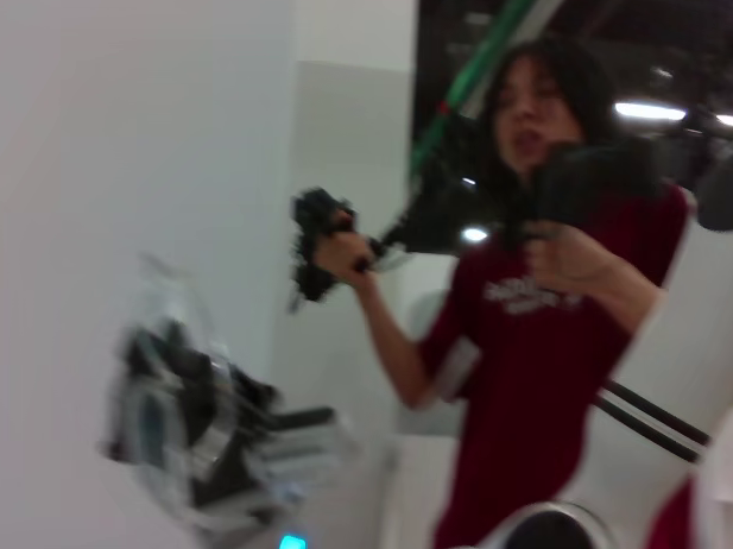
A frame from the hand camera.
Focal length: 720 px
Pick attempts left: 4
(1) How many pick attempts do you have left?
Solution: I have 4 pick attempts left.
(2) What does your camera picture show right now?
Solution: A blurry view of a dark-haired person in a dark red T-shirt holding black handheld devices, with a mechanical gripper in front of a pale wall at the left.
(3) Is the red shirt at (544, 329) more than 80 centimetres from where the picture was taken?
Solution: Yep.
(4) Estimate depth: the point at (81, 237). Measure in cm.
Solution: 76.5 centimetres.
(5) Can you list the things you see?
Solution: A person, handheld black devices, a mechanical gripper, ceiling lights, a pale wall
